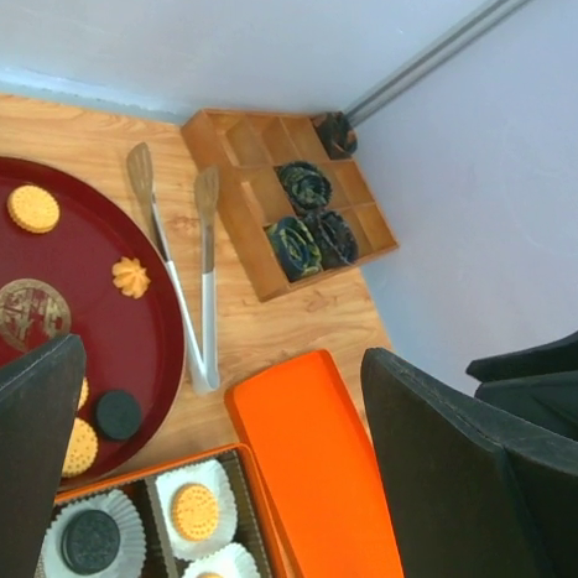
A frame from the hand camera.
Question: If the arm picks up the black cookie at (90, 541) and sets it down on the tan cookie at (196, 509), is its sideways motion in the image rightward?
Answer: yes

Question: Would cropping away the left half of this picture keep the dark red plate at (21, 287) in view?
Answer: no

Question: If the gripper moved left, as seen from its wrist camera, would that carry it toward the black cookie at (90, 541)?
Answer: yes

